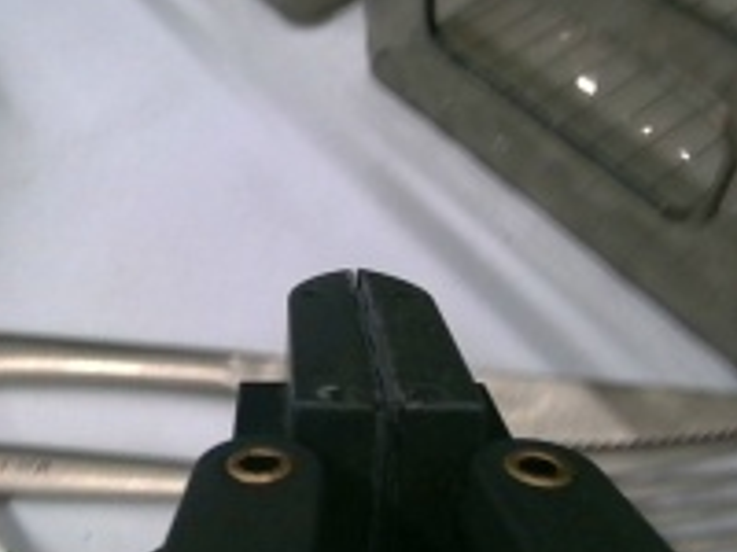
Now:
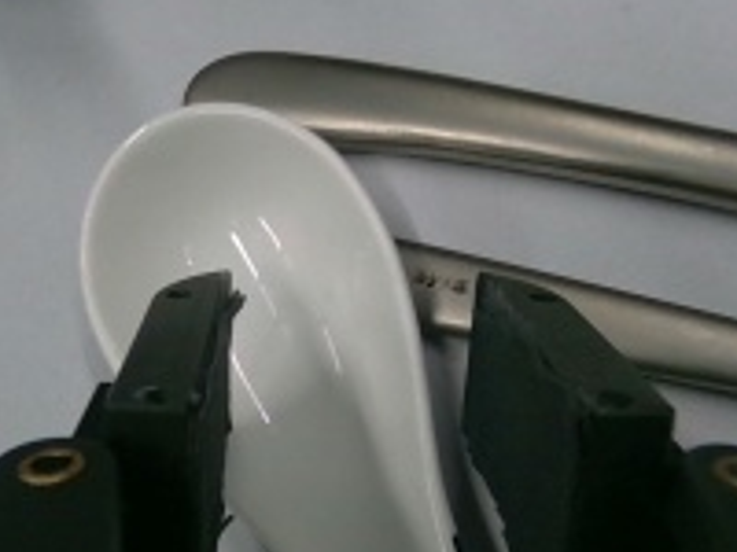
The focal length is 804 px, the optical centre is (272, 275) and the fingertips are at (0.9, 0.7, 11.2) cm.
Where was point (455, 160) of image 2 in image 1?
[11, 384]
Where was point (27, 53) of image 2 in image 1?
out of view
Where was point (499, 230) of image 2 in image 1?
[34, 424]
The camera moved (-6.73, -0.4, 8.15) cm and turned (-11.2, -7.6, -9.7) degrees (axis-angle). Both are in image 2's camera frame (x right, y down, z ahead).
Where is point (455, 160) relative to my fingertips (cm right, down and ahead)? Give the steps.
Same point in image 1: (11, 384)
Lens distortion: small
Corrected for the turn = (11, 384) rotated by (11.2, 7.6, 9.7) degrees = (124, 191)
Shift in x = 124 − 455 = -331 px
Pixels from centre = 124 − 272 = -148 px
Depth = (focal length × move right − pixels from centre × move ahead) / shift = (804 × (-6.73) − (-148) × 8.15) / (-331) = (-5410.92 − (-1206.2)) / (-331) = -4204.72 / (-331) = 12.7 cm
Right of the camera = (x − centre x) × depth / focal length = (455 − 272) × 12.7 / 804 = 2.9 cm
Down from the camera = (y − centre y) × depth / focal length = (160 − 275) × 12.7 / 804 = -1.8 cm
From the fingertips = (right, down, depth) − fingertips = (2.9, -1.8, 12.7) − (0.9, 0.7, 11.2) = (2.0, -2.5, 1.5) cm
Between the fingers? no
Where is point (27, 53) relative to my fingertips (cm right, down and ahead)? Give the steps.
Same point in image 1: out of view, so can't triangulate
Estimated depth ≈ 15.9 cm
Right of the camera = (x − centre x) × depth / focal length = (27 − 272) × 15.9 / 804 = -4.8 cm
Down from the camera = (y − centre y) × depth / focal length = (53 − 275) × 15.9 / 804 = -4.4 cm
From the fingertips = (right, down, depth) − fingertips = (-4.8, -4.4, 15.9) − (0.9, 0.7, 11.2) = (-5.7, -5.1, 4.7) cm
Between the fingers? no
